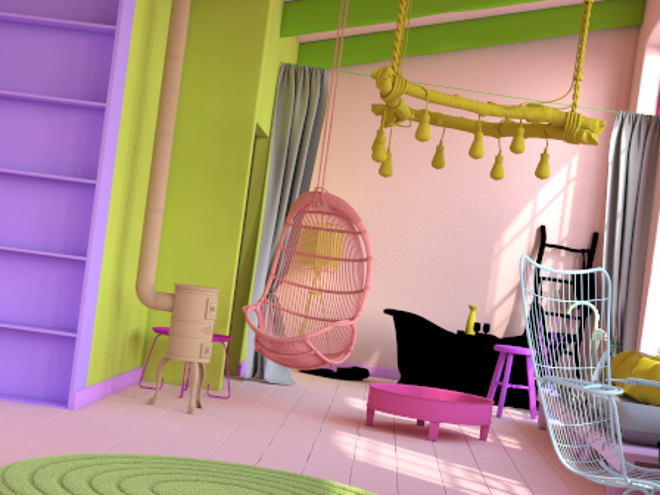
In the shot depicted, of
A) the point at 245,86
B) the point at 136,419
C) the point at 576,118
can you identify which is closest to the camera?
the point at 136,419

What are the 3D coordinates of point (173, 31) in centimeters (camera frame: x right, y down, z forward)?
(-104, -142, 867)

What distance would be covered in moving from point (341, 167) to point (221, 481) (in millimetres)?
7689

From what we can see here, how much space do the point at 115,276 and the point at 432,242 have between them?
17.1 ft

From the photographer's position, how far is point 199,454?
690 cm

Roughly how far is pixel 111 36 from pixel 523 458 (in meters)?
3.77

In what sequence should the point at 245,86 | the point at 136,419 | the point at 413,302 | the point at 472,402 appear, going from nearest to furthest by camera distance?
1. the point at 136,419
2. the point at 472,402
3. the point at 245,86
4. the point at 413,302

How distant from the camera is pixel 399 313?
12.0 metres

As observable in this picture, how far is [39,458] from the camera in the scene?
5.83m

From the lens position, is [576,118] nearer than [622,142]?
Yes

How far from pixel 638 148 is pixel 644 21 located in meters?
2.18

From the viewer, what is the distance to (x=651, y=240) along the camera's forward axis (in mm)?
11064

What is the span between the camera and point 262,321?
32.2ft

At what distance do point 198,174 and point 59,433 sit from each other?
3.54m

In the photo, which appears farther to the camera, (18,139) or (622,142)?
(622,142)

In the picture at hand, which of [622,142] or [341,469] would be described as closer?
[341,469]

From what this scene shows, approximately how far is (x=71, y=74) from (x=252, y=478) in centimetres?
328

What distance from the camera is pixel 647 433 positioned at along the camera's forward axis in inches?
287

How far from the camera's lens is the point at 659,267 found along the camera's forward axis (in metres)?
10.9

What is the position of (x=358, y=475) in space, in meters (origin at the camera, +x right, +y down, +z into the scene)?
(0.15, 1.21, 6.92)

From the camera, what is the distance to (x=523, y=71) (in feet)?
43.5

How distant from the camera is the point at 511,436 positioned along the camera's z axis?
9634 millimetres

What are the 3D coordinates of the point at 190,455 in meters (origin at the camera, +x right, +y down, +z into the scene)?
(-0.73, 1.09, 6.81)
